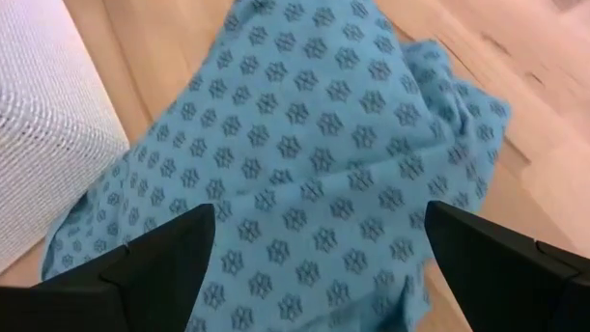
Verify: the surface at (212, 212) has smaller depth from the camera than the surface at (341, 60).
yes
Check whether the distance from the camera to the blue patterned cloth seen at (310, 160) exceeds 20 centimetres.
no
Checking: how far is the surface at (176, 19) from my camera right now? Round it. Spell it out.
thirty-two centimetres
